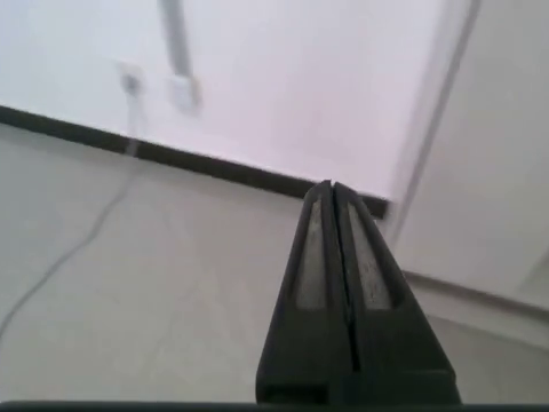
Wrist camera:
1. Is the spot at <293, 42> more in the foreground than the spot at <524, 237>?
no
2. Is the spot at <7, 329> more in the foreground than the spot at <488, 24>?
no
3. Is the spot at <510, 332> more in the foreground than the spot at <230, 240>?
yes
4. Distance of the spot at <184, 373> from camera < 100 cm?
yes
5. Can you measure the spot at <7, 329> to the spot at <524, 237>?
The actual distance between the spot at <7, 329> and the spot at <524, 237> is close to 103.8 cm.
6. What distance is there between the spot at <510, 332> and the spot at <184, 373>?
Taking depth into account, the spot at <510, 332> and the spot at <184, 373> are 70.4 cm apart.
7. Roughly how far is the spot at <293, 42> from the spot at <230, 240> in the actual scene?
The Euclidean distance from the spot at <293, 42> to the spot at <230, 240> measures 49.6 cm.
